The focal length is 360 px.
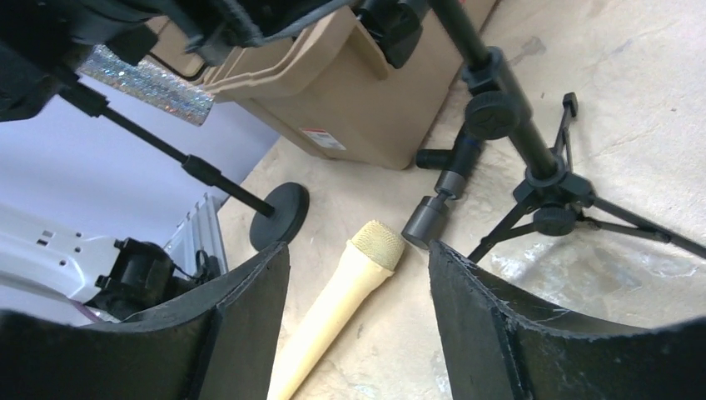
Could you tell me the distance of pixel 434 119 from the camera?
0.40m

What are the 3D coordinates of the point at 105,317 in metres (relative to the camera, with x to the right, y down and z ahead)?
(-0.291, 0.129, 0.408)

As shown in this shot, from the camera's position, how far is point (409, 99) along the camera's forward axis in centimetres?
35.7

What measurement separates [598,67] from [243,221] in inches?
19.88

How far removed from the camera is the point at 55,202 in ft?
2.05

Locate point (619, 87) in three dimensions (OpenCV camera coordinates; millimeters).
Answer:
(203, -92, 278)

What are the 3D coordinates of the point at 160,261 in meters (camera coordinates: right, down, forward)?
(-0.245, 0.069, 0.441)

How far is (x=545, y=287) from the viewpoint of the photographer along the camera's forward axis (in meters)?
0.24

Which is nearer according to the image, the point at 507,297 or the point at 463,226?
the point at 507,297

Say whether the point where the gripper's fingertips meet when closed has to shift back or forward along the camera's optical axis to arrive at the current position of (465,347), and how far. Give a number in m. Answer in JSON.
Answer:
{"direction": "back", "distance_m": 0.048}

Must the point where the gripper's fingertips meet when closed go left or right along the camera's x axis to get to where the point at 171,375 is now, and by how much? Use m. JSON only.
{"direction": "left", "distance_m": 0.028}

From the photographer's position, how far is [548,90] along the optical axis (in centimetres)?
32.1

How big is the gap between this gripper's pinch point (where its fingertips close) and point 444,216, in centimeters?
17.8

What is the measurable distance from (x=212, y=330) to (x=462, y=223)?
0.873 feet

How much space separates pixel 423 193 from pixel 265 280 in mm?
266

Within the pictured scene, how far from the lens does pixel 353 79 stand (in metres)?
0.31

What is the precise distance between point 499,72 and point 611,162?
0.17 metres

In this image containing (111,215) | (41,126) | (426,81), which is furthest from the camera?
(111,215)

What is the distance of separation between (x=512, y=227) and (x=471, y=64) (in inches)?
5.09

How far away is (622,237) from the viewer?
22.7cm

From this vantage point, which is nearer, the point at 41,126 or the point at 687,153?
the point at 687,153

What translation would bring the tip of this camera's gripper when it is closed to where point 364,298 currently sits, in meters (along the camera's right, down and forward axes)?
(0.006, 0.062, 0.193)

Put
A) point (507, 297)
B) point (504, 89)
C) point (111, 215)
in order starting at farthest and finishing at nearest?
point (111, 215), point (504, 89), point (507, 297)

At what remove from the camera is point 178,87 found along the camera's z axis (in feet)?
1.19

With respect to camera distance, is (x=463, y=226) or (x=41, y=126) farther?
(x=41, y=126)

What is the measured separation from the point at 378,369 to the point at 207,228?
481 mm

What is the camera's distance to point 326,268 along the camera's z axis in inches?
15.71
